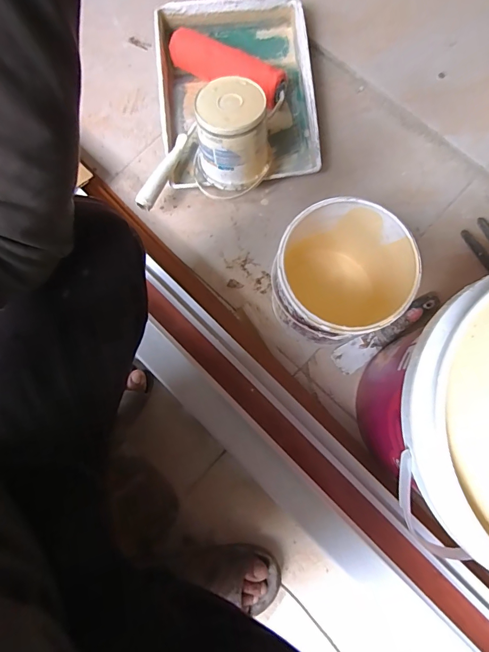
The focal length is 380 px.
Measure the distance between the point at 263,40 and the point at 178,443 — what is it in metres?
0.775

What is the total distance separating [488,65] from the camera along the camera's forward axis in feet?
2.350

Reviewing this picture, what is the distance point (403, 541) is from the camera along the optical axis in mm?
515

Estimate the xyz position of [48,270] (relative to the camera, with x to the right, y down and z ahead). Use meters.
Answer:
(-0.145, -0.041, 0.284)

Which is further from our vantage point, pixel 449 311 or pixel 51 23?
pixel 449 311

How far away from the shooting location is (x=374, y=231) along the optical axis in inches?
24.72

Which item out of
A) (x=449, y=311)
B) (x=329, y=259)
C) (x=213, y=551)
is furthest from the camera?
(x=329, y=259)

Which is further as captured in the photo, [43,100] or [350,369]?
[350,369]

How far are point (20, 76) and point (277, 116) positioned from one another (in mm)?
570

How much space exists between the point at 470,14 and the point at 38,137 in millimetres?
901

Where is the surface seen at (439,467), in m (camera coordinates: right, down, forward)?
(0.183, 0.133, 0.360)

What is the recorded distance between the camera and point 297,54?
69.8 centimetres

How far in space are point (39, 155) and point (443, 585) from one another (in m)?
0.646

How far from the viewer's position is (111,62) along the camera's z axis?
0.770 meters

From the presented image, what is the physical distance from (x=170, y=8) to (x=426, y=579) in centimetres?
100.2

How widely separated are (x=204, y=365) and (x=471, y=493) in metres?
0.383

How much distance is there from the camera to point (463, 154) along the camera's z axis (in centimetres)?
70.5

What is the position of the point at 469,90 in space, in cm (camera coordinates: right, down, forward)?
(41.8, -43.8, 71.1)

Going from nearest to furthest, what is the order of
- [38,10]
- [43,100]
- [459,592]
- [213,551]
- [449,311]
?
[38,10], [43,100], [449,311], [459,592], [213,551]

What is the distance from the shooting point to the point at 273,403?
0.574m

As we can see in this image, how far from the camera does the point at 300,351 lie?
25.48 inches

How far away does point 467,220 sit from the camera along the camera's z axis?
2.229ft

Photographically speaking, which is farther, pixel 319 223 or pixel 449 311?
pixel 319 223
